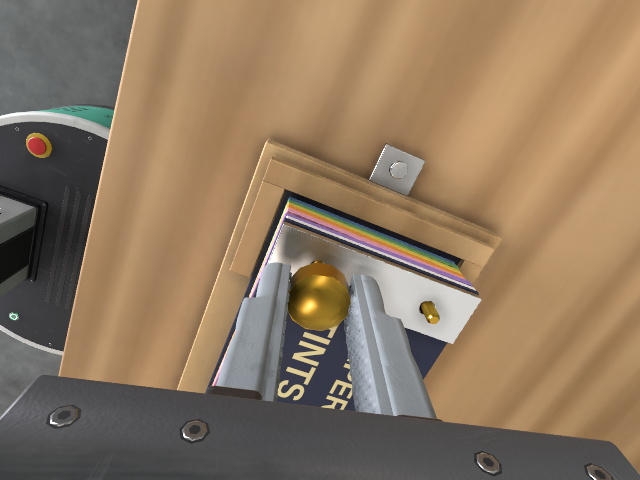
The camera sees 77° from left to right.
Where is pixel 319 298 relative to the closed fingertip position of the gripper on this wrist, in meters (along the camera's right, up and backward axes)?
(0.001, -0.001, 0.016)

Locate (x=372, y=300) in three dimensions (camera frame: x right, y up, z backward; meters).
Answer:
(0.019, -0.021, -0.142)

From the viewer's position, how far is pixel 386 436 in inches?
2.80

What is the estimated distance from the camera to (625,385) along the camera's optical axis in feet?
0.928

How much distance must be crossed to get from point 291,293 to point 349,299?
0.072 ft

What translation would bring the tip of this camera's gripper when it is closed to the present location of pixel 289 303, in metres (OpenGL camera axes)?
(-0.011, -0.003, 0.013)

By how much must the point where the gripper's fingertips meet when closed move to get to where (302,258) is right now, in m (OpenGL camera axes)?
(-0.007, 0.012, -0.015)

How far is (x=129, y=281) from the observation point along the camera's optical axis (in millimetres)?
246

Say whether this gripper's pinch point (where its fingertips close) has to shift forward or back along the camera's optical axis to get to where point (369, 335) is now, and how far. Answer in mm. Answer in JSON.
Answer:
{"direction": "back", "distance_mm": 41}

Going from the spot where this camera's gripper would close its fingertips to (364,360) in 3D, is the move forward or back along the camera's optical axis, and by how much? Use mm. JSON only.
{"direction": "back", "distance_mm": 50}

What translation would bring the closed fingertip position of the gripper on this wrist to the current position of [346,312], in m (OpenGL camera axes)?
(0.011, -0.007, 0.010)

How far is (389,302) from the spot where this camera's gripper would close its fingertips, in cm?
4.2

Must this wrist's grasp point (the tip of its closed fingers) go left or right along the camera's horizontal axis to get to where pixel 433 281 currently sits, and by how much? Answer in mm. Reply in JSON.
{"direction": "right", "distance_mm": 53}

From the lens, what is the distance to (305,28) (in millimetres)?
194

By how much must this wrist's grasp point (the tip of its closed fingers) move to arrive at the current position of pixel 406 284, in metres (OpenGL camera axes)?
(0.041, 0.000, -0.021)

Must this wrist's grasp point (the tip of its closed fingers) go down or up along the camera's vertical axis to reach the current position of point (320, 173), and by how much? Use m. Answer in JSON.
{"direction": "up", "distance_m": 0.055}

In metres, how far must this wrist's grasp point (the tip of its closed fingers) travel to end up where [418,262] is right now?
0.061

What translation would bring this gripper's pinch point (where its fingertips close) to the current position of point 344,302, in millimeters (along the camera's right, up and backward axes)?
(10, -3, 13)

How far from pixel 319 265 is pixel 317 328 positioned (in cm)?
2.5

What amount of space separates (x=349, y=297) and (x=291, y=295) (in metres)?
0.022
